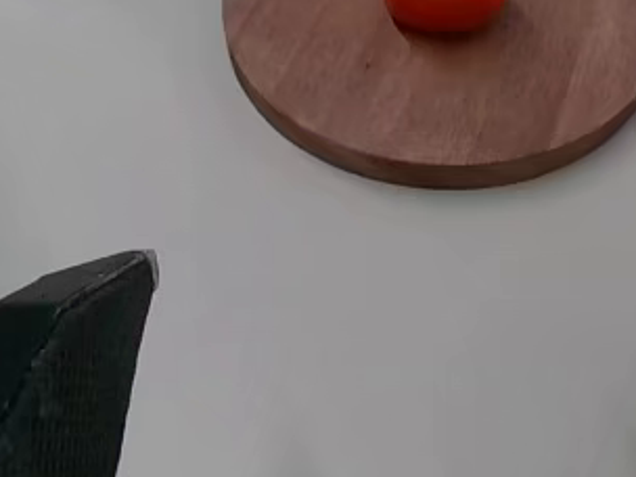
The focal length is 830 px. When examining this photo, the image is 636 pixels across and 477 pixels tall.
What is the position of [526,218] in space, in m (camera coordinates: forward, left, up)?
(0.230, -0.059, 0.006)

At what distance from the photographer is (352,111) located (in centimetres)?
24.2

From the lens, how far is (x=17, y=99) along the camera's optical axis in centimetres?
26.2

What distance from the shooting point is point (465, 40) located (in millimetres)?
255

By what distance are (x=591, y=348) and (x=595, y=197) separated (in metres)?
0.048

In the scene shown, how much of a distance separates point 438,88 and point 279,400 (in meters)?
0.104

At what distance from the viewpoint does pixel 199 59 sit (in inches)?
10.54

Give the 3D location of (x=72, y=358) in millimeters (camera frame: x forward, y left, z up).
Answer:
(78, 23, -11)

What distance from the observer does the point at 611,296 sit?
8.50 inches

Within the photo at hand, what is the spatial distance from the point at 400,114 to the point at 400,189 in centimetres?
2.3

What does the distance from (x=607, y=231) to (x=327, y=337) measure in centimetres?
8.4

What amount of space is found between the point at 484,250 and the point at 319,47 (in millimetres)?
83

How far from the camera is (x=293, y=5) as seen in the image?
0.874 ft

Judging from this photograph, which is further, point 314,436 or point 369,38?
point 369,38

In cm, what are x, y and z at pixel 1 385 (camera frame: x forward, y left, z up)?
(6.8, 2.6, -1.2)

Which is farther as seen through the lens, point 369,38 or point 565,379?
point 369,38

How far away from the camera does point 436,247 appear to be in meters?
0.227

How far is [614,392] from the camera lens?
20.1cm

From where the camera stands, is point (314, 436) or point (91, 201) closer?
point (314, 436)

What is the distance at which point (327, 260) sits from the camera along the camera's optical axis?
226 millimetres
